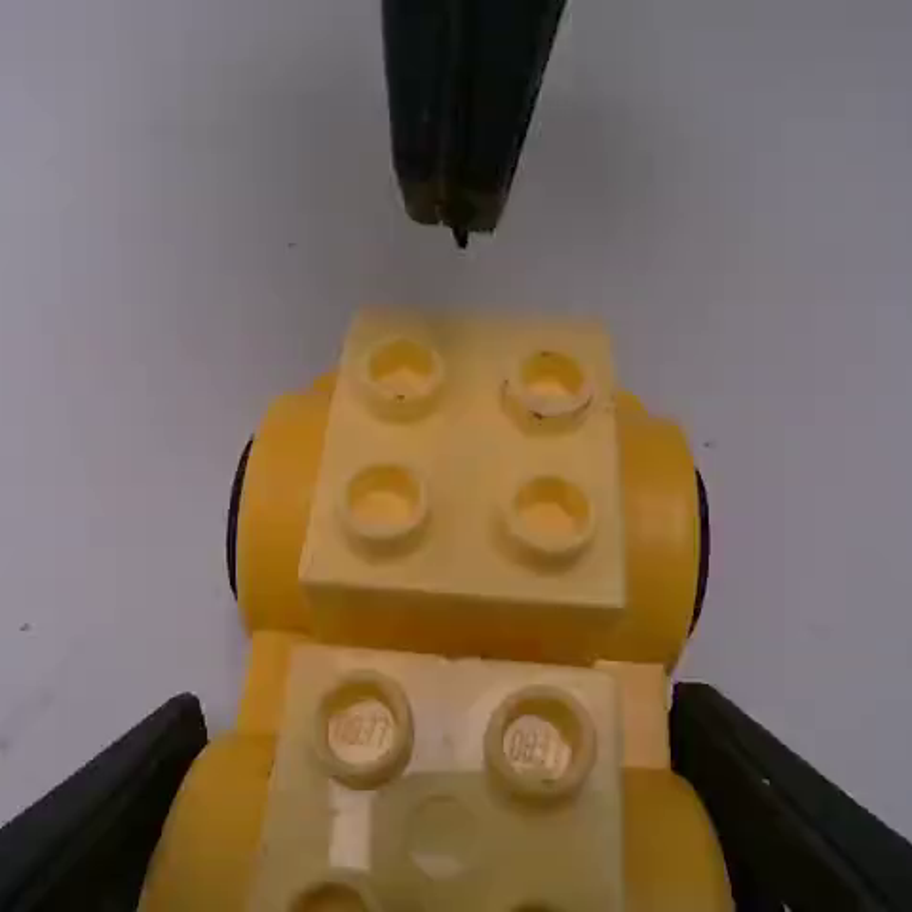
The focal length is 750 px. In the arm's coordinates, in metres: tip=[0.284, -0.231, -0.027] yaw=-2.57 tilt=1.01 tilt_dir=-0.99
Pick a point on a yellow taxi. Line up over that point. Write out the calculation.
Yellow taxi: at (468, 534)
Spot straight below the gripper: (440, 732)
Gap right in the picture ≈ 0.003 m
Gap up in the picture ≈ 0.012 m
Picture right, in the arm's axes = (cos(yaw), sin(yaw)) = (cos(-2.57), sin(-2.57)) = (-0.841, -0.541)
Picture up, in the arm's axes = (-sin(yaw), cos(yaw)) = (0.541, -0.841)
Move = gap right × picture right + gap up × picture up = 0.003 × (-0.841, -0.541) + 0.012 × (0.541, -0.841) = (0.004, -0.012) m
New position = tip + move = (0.284, -0.231) + (0.004, -0.012) = (0.288, -0.243) m
Distance to move = √(0.004² + (-0.012)²) = 0.013 m
Lined up before the move (within 0.02 m)? 0.013 < 0.02, so yes
